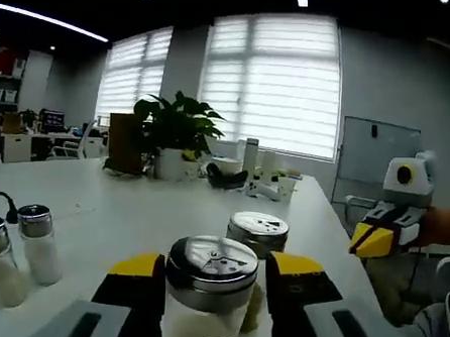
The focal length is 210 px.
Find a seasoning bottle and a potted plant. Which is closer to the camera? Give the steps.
Seasoning bottle: at (212, 270), depth ≈ 9.7 cm
Potted plant: at (176, 126), depth ≈ 82.5 cm
Comparison: 9.7 < 82.5
Answer: seasoning bottle
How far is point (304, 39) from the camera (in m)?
2.069
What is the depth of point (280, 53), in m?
2.195
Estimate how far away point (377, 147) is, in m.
1.561
